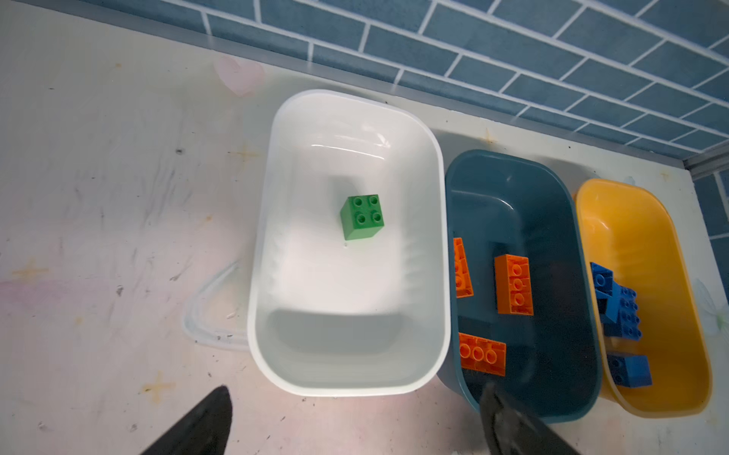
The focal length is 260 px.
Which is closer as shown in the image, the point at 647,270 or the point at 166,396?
the point at 166,396

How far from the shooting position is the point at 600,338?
0.833 ft

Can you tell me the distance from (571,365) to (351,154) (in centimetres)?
31.7

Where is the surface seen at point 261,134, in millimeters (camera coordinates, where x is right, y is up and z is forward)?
(-105, 119, 287)

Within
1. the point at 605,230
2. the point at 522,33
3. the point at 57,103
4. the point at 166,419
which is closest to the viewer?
the point at 166,419

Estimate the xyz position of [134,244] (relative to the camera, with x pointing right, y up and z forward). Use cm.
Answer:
(-20.2, 0.3, 23.5)

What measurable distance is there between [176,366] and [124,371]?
0.126 feet

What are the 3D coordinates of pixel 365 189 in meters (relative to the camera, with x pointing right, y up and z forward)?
(0.013, 0.063, 0.297)

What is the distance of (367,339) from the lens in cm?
26.3

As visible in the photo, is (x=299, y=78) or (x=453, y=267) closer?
(x=453, y=267)

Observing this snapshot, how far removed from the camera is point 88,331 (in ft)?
0.70

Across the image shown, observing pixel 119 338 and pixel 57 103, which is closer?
pixel 119 338

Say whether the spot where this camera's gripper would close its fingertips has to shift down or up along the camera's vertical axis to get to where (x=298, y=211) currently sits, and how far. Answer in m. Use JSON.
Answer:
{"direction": "up", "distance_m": 0.087}

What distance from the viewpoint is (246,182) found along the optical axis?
271mm

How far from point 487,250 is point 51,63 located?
501 millimetres

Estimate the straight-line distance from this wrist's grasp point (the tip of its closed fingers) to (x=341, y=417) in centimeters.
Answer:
18.2

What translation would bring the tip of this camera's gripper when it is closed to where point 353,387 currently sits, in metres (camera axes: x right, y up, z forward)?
(0.000, -0.048, 0.099)

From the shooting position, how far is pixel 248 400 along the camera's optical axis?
0.23 metres

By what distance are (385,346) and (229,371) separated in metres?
0.15

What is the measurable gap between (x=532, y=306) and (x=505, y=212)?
0.382 feet

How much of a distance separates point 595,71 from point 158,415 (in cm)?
61.5

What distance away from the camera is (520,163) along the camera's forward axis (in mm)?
284

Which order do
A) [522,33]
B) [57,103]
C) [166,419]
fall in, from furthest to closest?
[522,33] → [57,103] → [166,419]

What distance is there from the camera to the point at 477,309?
0.30 metres

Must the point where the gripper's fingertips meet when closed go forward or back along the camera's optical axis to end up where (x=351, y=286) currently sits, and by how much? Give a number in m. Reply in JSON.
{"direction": "forward", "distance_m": 0.176}

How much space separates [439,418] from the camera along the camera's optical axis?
0.876 ft

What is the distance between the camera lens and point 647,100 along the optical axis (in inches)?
15.18
